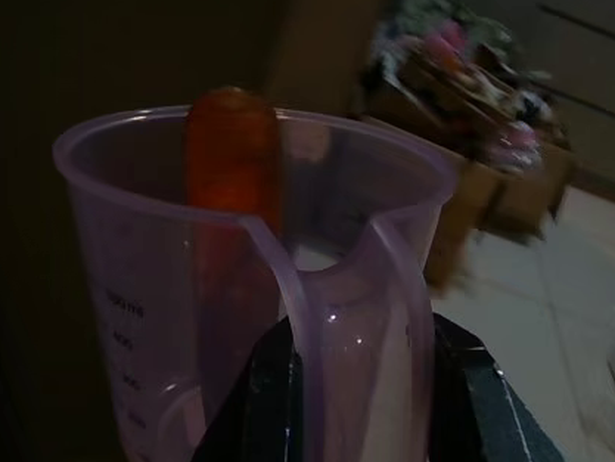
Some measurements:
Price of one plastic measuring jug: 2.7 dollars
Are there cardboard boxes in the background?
Yes, there are.

What is the distance between the camera and the surface at (444,55)? Roughly is fine.
132 cm

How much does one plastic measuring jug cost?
2.7 dollars

For my depth test, please say which of the cup at (148,306) and the surface at (612,442) is the farther object.
the surface at (612,442)

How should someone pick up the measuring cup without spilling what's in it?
Grip it gently around the sides and keep it upright so nothing inside falls out.

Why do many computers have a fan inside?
The fan moves air to carry heat away from parts such as the processor.

Any idea how far the surface at (612,442) is from the cup at (148,306)? Roughly is fine.
134 cm

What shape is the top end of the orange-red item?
Its top end is rounded.

